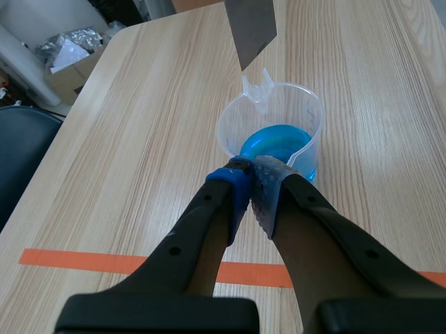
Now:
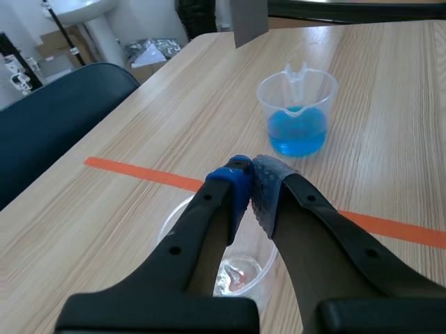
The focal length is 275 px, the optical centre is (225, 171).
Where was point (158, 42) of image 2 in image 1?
[73, 35]
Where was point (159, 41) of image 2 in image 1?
[73, 34]
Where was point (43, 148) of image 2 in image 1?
out of view
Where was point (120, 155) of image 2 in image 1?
[63, 239]
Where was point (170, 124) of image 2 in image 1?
[115, 176]
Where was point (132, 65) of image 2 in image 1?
[52, 70]
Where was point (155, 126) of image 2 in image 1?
[96, 184]
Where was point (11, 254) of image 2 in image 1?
out of view
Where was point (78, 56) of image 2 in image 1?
out of view
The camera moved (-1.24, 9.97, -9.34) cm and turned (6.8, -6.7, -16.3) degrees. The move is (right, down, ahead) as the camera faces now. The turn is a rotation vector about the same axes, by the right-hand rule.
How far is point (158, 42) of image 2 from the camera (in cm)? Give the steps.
Match in image 1: (73, 35)
Lens distortion: small
Without the rotation = (73, 35) rotated by (-6.8, 6.7, 16.3) degrees = (154, 50)
Shift in y = 50 - 42 = 8 px, too small to triangulate
Estimated depth: about 212.1 cm
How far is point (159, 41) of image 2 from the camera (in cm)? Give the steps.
Match in image 1: (73, 34)
Lens distortion: small
Without the rotation = (73, 34) rotated by (-6.8, 6.7, 16.3) degrees = (154, 49)
Shift in y = 49 - 41 = 8 px, too small to triangulate
Estimated depth: about 212.5 cm
